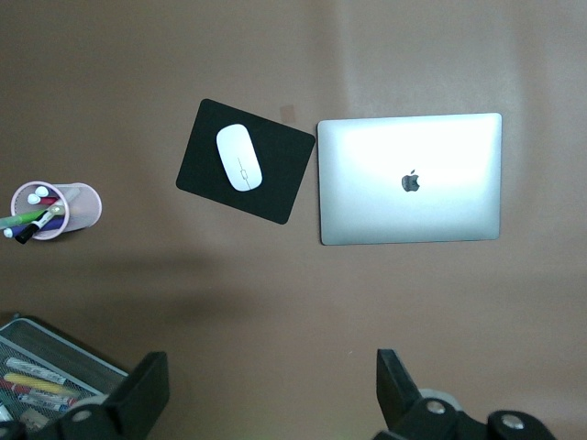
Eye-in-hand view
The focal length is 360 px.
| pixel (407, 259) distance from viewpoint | 62 cm |
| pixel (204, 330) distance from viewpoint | 65 cm |
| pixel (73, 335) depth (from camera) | 67 cm |
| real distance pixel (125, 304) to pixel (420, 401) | 66 cm |
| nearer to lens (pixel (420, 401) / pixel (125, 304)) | pixel (420, 401) |
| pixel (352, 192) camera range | 60 cm |
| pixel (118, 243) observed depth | 64 cm |
